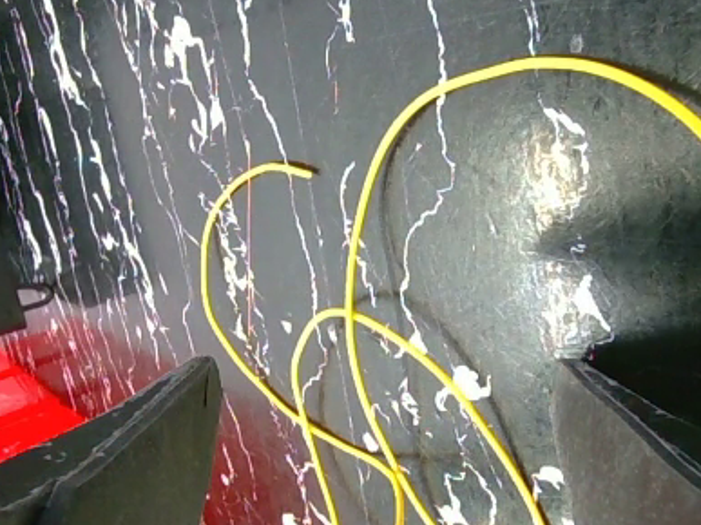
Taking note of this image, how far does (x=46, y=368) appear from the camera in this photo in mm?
581

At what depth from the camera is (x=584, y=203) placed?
0.133 metres

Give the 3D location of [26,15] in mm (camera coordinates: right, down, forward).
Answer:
(-162, -123, 365)

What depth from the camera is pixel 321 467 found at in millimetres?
249

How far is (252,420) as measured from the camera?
0.936 ft

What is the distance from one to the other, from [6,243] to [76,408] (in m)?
0.139

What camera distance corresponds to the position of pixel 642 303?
0.128 m

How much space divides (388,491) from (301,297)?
0.218 ft

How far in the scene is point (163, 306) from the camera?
32.8 centimetres

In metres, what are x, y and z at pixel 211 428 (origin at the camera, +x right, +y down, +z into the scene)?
(-0.027, 0.033, 0.141)

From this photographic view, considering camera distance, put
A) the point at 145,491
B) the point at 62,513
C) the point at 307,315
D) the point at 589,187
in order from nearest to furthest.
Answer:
the point at 62,513, the point at 145,491, the point at 589,187, the point at 307,315

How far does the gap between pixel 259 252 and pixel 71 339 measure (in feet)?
0.973

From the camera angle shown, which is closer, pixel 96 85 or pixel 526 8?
pixel 526 8

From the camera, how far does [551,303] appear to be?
0.146 m

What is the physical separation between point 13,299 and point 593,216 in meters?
0.434

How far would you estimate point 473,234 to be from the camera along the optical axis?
159 millimetres

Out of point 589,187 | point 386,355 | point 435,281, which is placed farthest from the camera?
point 386,355

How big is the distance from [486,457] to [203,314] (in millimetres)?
154

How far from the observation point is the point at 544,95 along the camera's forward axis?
0.133m

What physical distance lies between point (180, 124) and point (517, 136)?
0.506ft

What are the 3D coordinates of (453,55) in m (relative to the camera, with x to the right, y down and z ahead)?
(0.022, -0.044, 0.149)

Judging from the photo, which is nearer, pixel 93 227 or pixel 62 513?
pixel 62 513

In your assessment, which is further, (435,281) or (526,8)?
(435,281)
